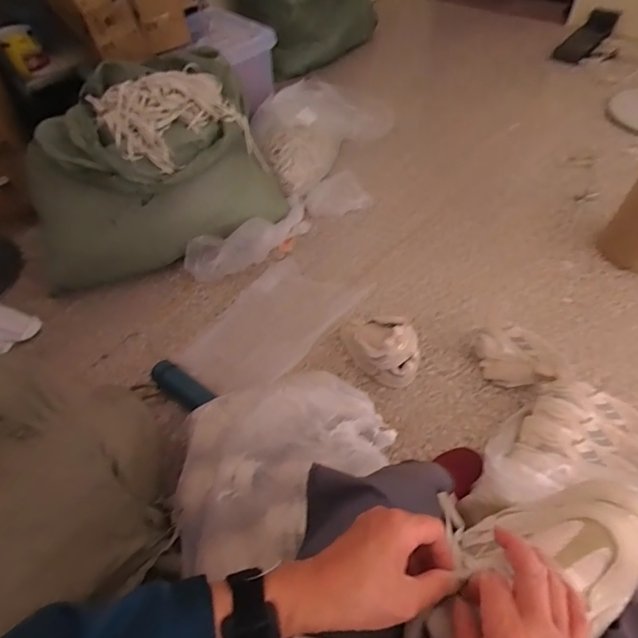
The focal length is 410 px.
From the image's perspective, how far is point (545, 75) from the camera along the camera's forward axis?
1.785m

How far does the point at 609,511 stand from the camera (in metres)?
0.364

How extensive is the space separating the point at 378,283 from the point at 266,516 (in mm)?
681

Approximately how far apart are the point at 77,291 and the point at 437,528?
1.109 m

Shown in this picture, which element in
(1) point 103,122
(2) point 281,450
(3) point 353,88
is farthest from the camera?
(3) point 353,88

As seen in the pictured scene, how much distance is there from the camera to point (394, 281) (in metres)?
1.139

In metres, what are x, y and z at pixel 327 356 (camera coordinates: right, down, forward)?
(0.021, 0.093, 1.012)

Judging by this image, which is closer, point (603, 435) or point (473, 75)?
point (603, 435)

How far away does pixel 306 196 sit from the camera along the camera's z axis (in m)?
1.281

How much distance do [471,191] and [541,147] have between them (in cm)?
39.0

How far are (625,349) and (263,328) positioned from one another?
866 millimetres

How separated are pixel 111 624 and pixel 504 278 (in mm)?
1126

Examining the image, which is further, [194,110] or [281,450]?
[194,110]

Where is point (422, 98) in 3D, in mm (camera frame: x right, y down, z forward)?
(435, -929, 1716)

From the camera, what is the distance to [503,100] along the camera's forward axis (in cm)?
168.6

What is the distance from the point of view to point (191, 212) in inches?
43.34

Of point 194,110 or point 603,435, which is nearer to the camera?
point 603,435

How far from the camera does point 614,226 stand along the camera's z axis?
42.05 inches

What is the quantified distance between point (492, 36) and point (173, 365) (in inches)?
85.86

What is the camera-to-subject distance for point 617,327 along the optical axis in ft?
3.284

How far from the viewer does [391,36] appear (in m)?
2.020

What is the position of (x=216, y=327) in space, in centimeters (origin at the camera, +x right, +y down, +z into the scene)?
(-26.8, 2.2, 106.7)

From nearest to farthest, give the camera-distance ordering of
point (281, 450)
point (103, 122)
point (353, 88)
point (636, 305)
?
point (281, 450)
point (103, 122)
point (636, 305)
point (353, 88)
